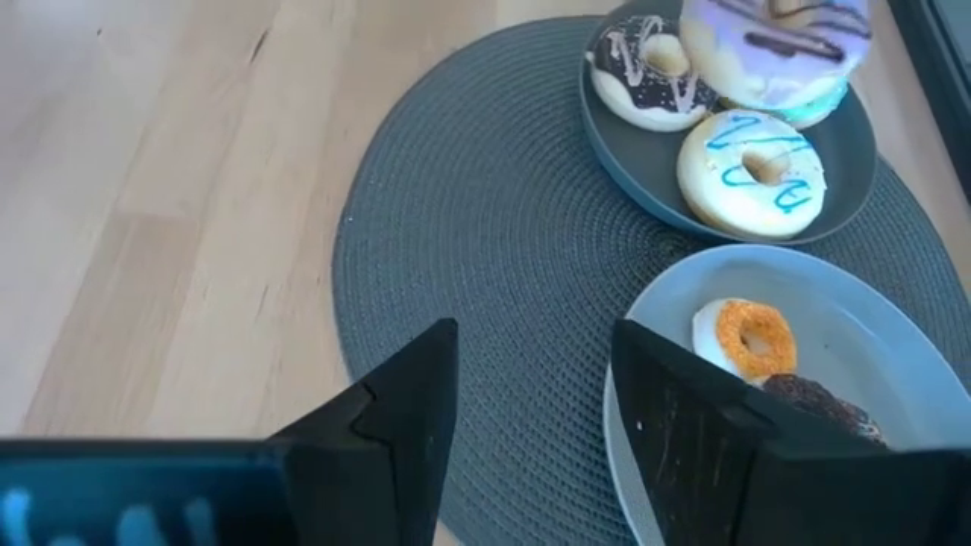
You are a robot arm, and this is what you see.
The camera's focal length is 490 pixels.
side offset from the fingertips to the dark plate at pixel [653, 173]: right: 8.9 centimetres
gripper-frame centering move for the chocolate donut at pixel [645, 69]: right: 8.3 centimetres, then up: 6.6 centimetres
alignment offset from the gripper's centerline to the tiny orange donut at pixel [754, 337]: right: 12.1 centimetres, then down: 5.9 centimetres
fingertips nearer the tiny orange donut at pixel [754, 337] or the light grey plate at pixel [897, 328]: the tiny orange donut
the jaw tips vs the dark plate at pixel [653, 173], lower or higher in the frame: lower
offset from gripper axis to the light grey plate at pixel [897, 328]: right: 20.9 centimetres, then down: 6.4 centimetres
